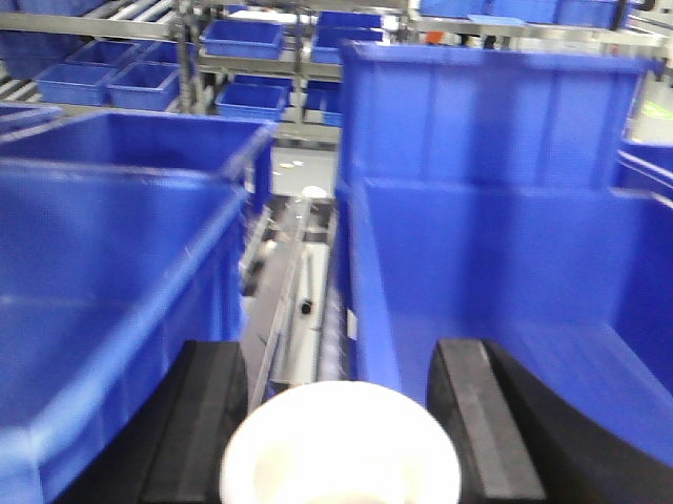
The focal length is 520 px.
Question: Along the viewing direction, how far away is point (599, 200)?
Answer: 22.9 inches

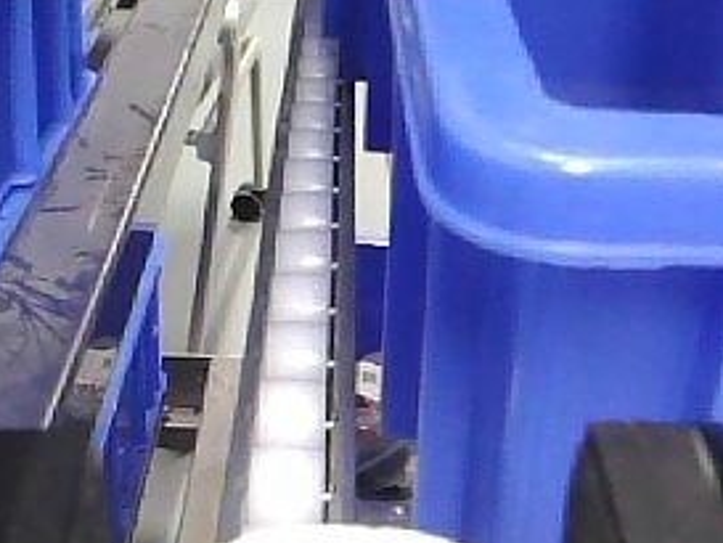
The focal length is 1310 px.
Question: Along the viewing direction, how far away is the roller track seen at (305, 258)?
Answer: 19.5 inches

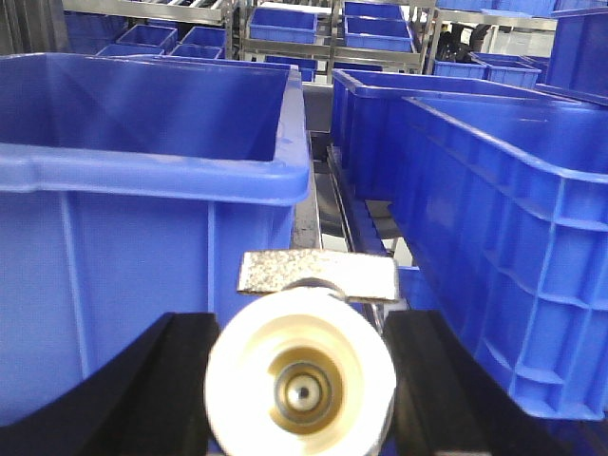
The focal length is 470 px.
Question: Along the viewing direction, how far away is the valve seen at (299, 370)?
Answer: 3.6 inches

